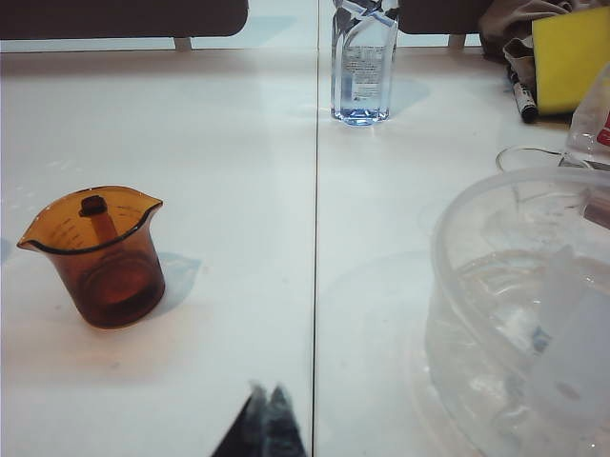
Query: Length of the straight line joining the yellow sponge at <571, 57> and the amber cup at <100, 258>?
Result: 45.8 cm
Query: Find the distance between the marker at <523, 100> and the camera.
Result: 45.6 cm
Query: Who is nearer to the camera, the spot at pixel <235, 120> or the spot at pixel <412, 428>?
Result: the spot at pixel <412, 428>
Query: I'd like the distance from the camera to the spot at pixel <498, 341>.
Result: 17.2 cm
